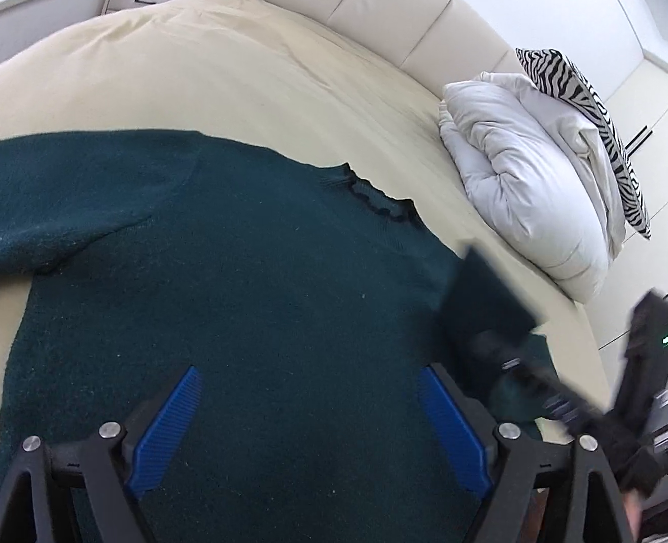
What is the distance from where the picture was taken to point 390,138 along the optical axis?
52.6 centimetres

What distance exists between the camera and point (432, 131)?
0.84m

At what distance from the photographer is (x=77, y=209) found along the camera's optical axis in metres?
0.13

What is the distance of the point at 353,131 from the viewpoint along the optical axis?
17.01 inches

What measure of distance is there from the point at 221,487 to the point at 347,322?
0.13m

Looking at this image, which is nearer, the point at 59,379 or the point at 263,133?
the point at 59,379

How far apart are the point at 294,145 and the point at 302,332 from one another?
0.700ft

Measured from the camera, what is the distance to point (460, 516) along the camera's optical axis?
0.546 ft

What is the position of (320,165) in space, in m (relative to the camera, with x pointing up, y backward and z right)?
(0.111, -0.314, -0.013)

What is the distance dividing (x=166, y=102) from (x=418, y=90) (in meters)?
1.27

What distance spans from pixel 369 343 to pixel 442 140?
83.9cm

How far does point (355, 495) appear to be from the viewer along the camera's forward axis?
0.459ft

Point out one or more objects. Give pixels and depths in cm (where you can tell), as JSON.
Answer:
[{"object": "sleeve cuff", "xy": [481, 298]}, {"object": "white duvet", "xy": [527, 181], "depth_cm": 50.0}, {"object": "dark green sweater", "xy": [257, 293], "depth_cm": 17.8}, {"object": "cream bed", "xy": [217, 69], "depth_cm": 32.8}, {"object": "zebra-print pillow", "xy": [583, 105]}]

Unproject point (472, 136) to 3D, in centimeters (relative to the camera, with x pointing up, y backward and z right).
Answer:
(33.7, -68.0, 35.2)

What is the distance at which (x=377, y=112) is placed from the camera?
590 mm

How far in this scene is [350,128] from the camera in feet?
1.42

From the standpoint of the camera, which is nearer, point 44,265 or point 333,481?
point 44,265

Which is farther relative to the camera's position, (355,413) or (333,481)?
(355,413)
